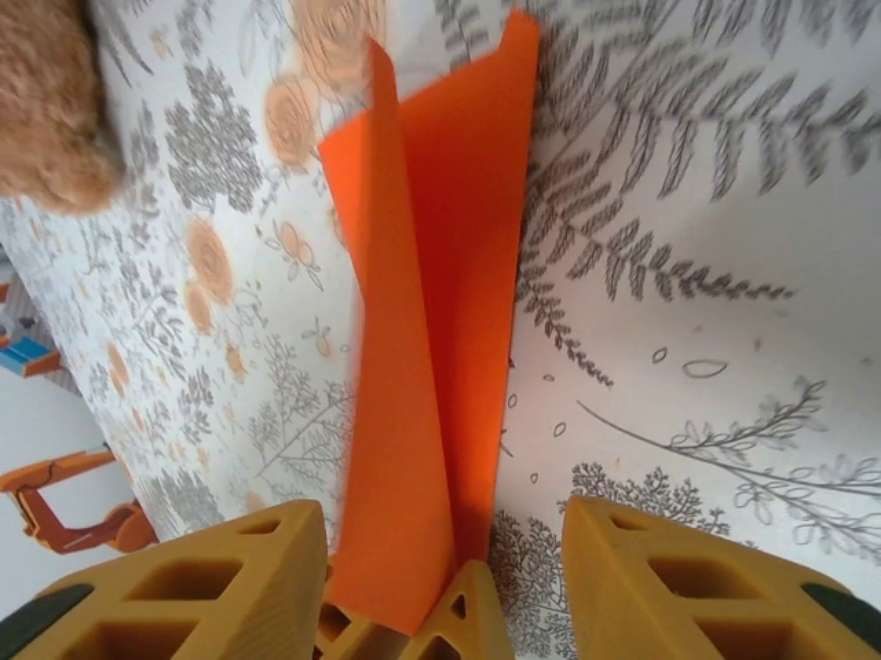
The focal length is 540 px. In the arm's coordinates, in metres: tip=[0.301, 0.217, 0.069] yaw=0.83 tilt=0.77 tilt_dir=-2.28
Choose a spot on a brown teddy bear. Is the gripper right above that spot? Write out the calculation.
Brown teddy bear: pixel (52, 164)
Going straight down, the gripper lands at: (609, 393)
Error right in the picture ~ -0.274 m
Error up in the picture ~ 0.025 m
Picture right, in the arm's axes = (cos(yaw), sin(yaw)) = (cos(0.83), sin(0.83)) = (0.675, 0.738)
Picture up, in the arm's axes = (-sin(yaw), cos(yaw)) = (-0.738, 0.675)
Move = error right * picture right + error up * picture up = -0.274 * (0.675, 0.738) + 0.025 * (-0.738, 0.675) = (-0.203, -0.185) m
Target = tip + move = (0.301, 0.217) + (-0.203, -0.185) = (0.098, 0.032) m
Length of the move = sqrt((-0.203)**2 + (-0.185)**2) = 0.275 m
Lined up (within 0.02 m)? 0.275 >= 0.02, so no
